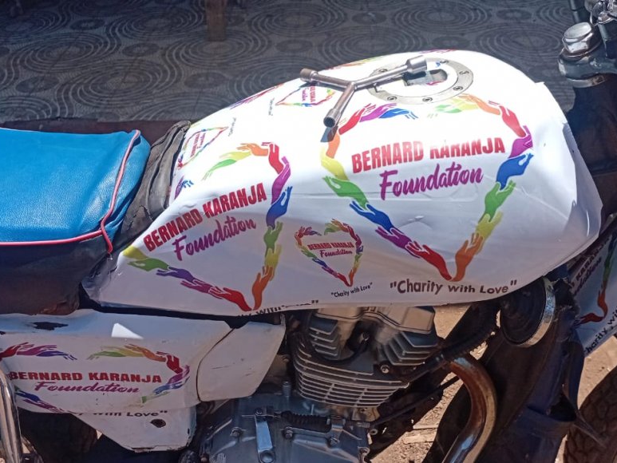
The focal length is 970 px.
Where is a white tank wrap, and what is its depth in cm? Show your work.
Location: (365, 198)
Opposite edges: (98, 282), (577, 158)
Span in pixels = √((577 − 98)² + (282 − 158)²) = 495 px
Physical span ≈ 56.0 cm
Distance from the camera = focal length × physical span ÷ span in pixels = 970 × 56.0 ÷ 495 = 109.7 cm
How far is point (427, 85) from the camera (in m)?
1.156
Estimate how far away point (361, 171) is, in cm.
108.0
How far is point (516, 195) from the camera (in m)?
1.080
